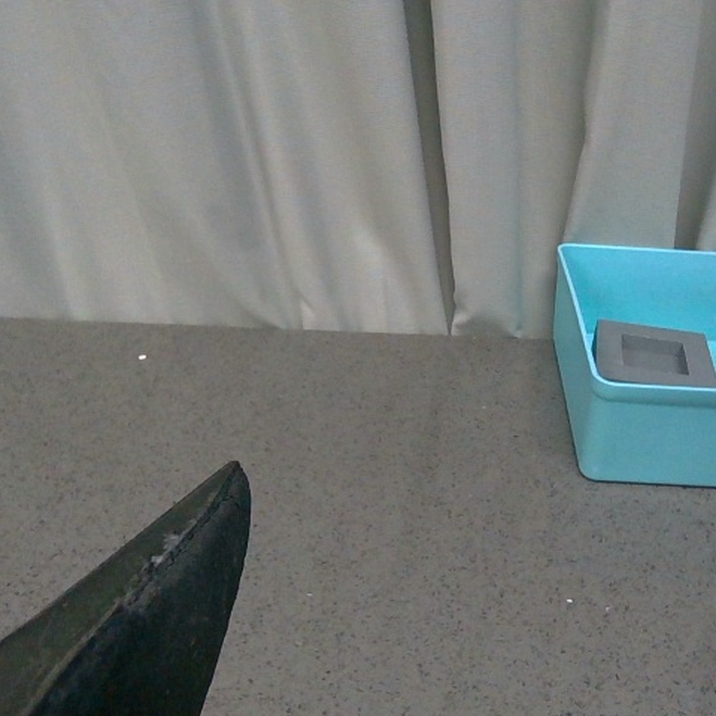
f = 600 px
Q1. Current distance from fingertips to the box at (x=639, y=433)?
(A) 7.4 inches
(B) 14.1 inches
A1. (B)

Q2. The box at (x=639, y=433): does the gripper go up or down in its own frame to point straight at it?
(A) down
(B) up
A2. (A)

